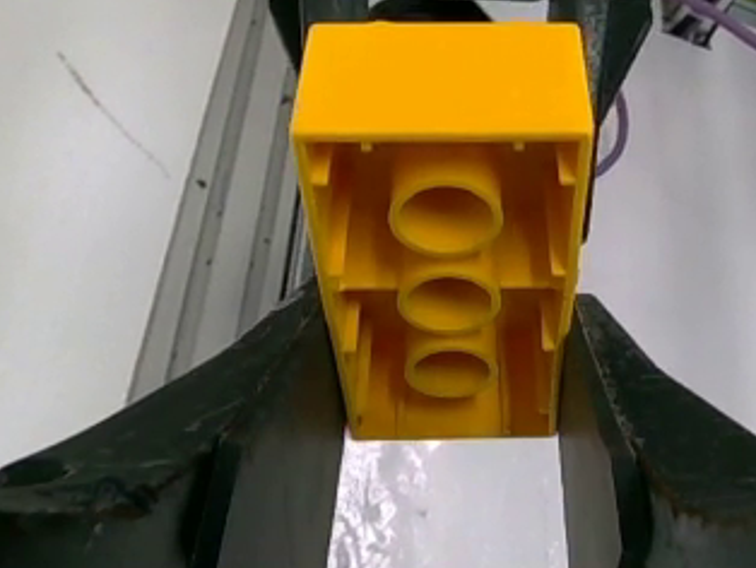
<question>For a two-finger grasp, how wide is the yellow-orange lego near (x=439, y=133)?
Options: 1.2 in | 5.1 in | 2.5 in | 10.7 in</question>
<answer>1.2 in</answer>
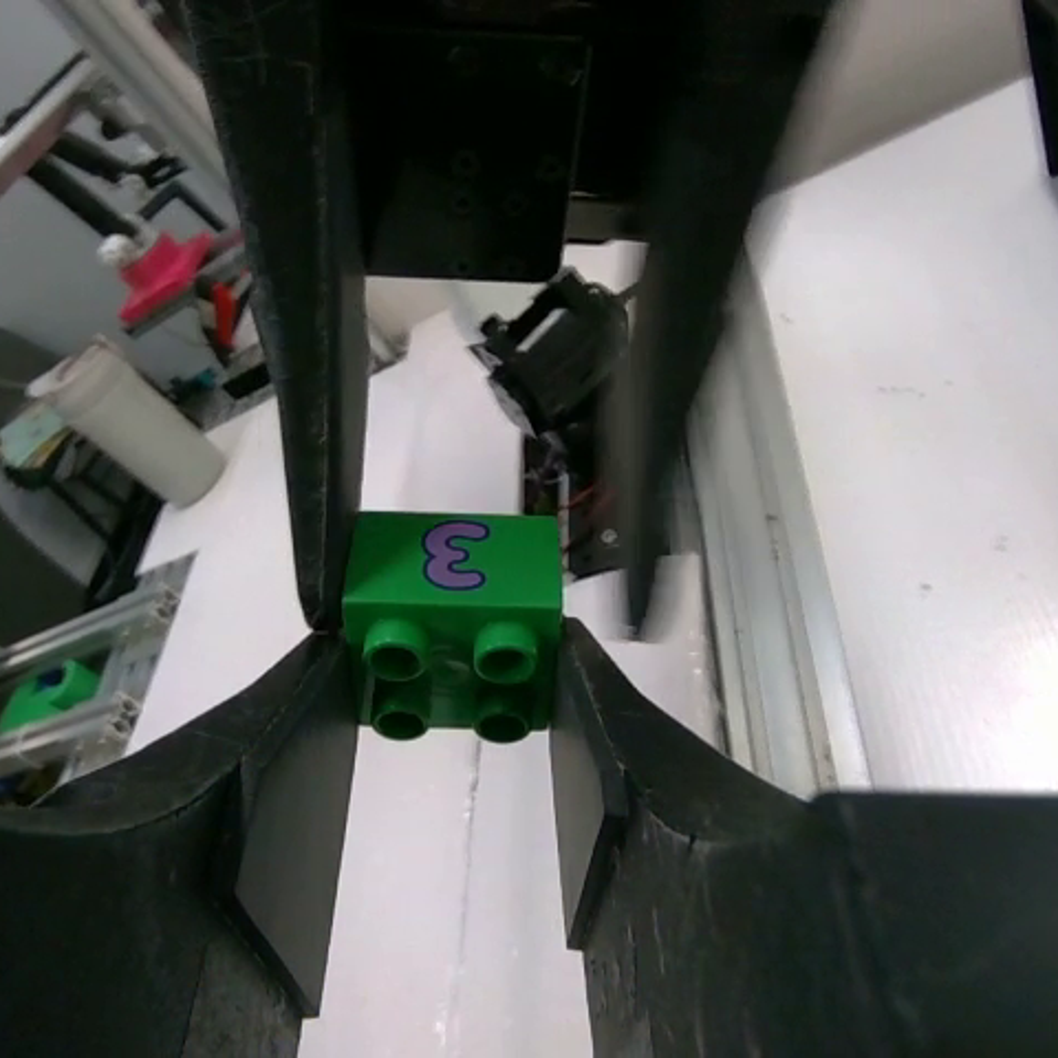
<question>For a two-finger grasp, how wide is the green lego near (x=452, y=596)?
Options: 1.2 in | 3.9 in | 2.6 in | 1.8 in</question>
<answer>1.2 in</answer>
